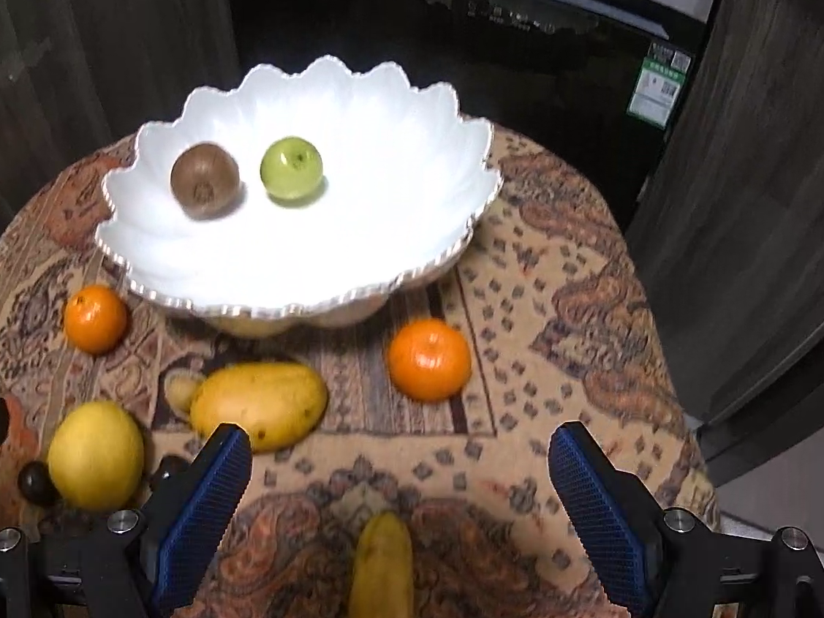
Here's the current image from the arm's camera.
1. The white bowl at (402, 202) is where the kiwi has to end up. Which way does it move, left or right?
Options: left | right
right
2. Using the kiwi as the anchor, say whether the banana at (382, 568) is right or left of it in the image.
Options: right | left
right
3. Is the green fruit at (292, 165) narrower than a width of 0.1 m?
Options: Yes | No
Yes
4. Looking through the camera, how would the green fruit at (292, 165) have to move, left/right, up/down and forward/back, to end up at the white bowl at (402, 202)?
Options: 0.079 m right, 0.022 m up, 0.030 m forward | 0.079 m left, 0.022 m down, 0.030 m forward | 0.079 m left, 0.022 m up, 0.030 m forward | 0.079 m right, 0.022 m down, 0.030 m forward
0.079 m right, 0.022 m down, 0.030 m forward
